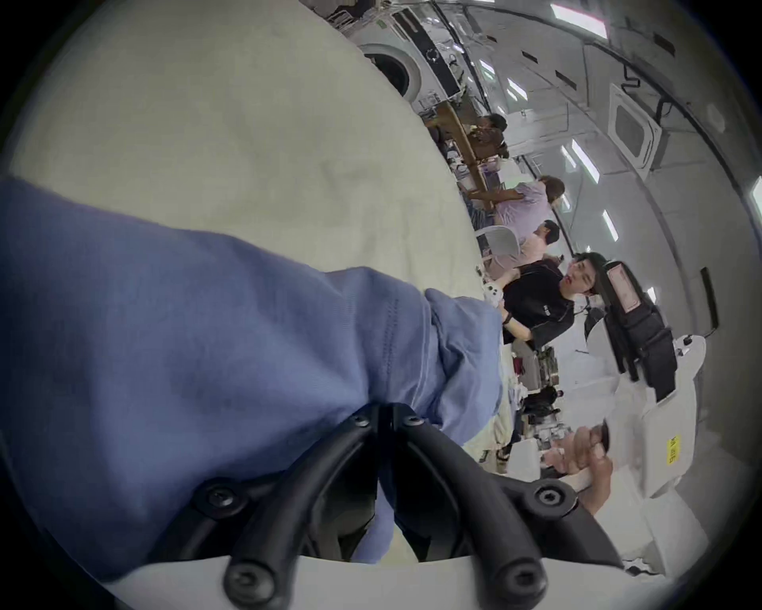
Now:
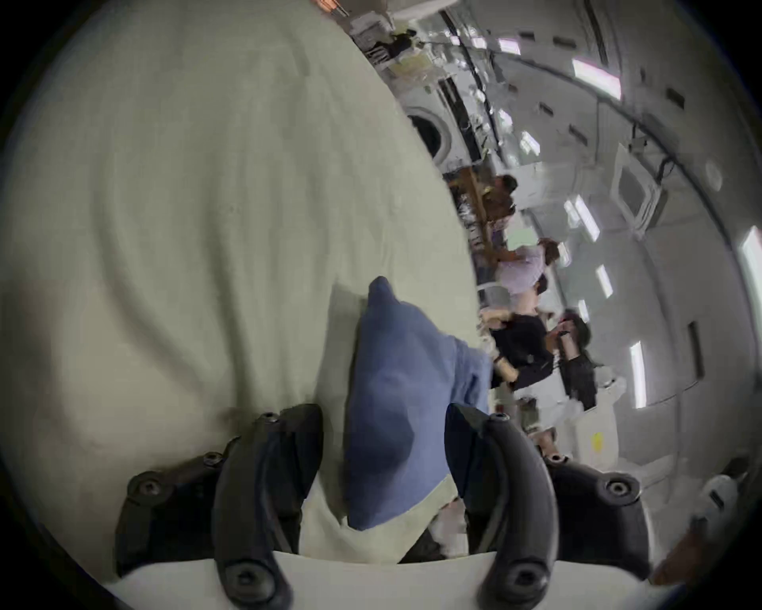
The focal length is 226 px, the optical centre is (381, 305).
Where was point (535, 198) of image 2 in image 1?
[528, 145]
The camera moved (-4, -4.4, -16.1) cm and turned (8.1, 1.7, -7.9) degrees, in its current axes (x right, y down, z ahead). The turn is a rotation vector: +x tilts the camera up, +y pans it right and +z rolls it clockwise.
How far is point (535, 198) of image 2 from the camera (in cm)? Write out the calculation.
Match in image 1: (528, 145)
Lens distortion: too large to triangulate
Depth by eye ≈ 527.5 cm
